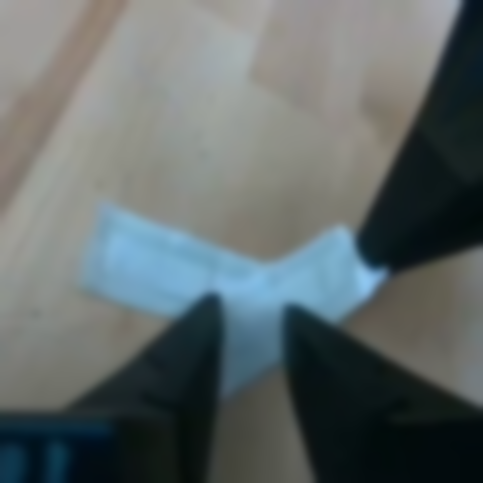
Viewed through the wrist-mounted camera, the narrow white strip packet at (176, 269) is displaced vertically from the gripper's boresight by 0.015 m up.
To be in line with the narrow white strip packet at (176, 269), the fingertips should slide 0.017 m to the left.
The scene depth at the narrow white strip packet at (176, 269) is 0.102 m.
